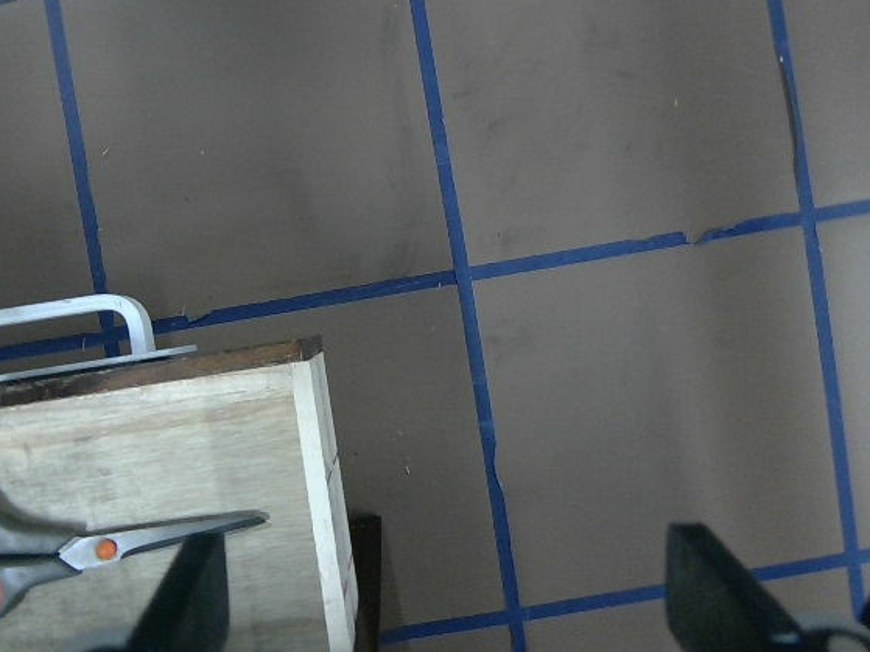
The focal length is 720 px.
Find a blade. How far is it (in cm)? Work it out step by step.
Location: (84, 551)
Opposite edges: (61, 558), (256, 511)
Apparent span = √((256 - 61)² + (558 - 511)²) = 201 px
Physical span ≈ 10.2 cm
Depth = focal length · physical span / apparent span = 720 · 10.2 / 201 = 36.5 cm
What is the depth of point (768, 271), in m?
0.493
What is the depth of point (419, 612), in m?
0.500
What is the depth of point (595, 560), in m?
0.500
